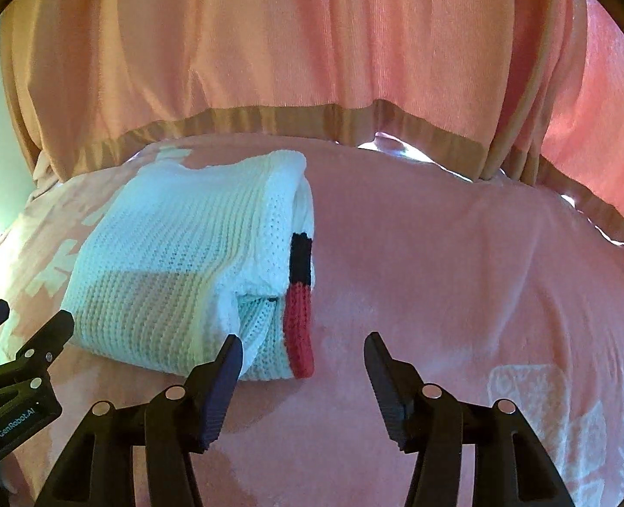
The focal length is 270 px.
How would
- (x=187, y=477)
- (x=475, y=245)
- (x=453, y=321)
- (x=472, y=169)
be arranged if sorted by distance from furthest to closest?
(x=472, y=169) → (x=475, y=245) → (x=453, y=321) → (x=187, y=477)

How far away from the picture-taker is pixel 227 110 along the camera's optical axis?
1.261 feet

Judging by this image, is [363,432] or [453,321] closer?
[363,432]

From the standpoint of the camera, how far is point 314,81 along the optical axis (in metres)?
0.354

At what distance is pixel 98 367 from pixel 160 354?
12.4 cm

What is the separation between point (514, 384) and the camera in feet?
0.536

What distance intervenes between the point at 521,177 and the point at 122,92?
762mm

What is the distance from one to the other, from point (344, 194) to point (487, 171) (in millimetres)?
272

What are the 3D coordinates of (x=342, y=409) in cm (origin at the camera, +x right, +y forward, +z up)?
(2.3, 16.7, -11.1)

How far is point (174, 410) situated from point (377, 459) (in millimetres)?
147

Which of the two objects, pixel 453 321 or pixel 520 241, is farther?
pixel 520 241

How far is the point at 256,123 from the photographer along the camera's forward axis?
1.337ft

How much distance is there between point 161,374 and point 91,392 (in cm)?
8.8

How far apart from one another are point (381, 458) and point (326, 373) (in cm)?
7.8

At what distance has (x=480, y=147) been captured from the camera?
13.74 inches

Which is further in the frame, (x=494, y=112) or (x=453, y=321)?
(x=494, y=112)

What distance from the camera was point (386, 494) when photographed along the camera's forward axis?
0.383ft

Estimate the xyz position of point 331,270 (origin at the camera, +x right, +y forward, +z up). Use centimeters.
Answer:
(1.9, 25.7, -1.6)

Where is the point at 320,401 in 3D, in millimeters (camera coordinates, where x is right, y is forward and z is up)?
(7, 172, -107)

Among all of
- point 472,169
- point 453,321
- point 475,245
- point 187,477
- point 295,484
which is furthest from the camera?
point 472,169

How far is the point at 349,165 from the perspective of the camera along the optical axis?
39.4 cm

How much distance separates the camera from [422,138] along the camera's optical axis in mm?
392

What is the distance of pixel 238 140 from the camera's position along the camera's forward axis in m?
0.428
